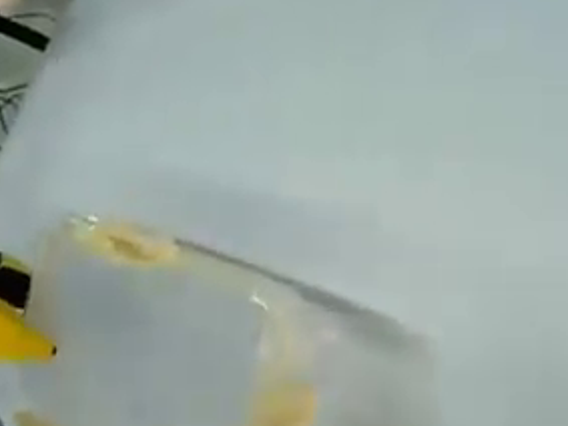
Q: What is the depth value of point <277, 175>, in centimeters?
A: 23.3
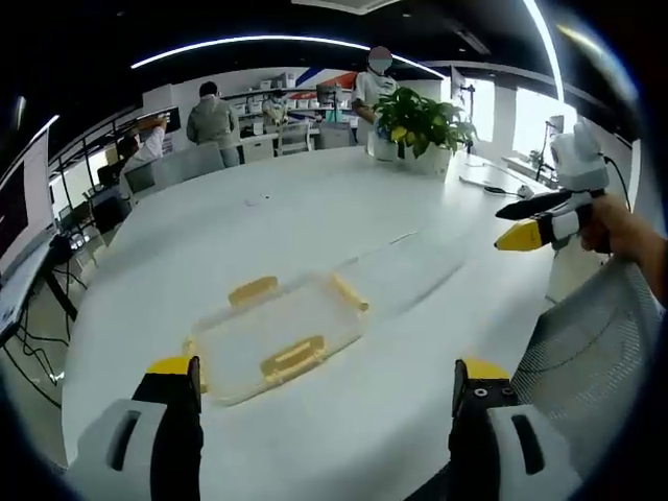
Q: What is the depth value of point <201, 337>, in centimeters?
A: 20.9
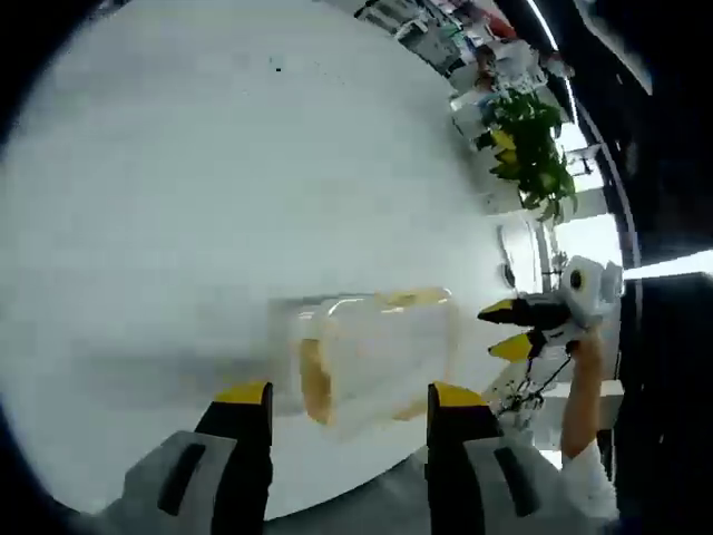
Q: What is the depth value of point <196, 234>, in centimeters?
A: 16.3
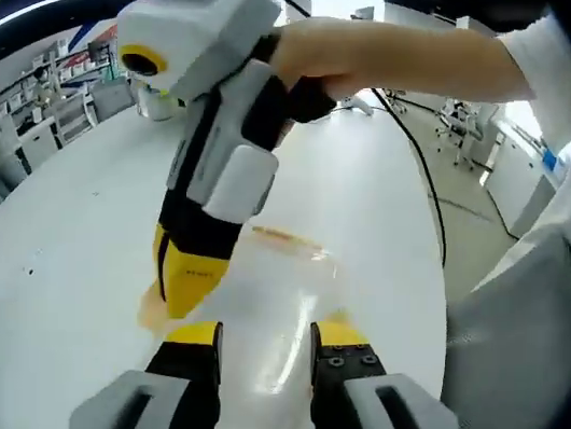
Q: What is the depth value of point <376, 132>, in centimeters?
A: 58.7
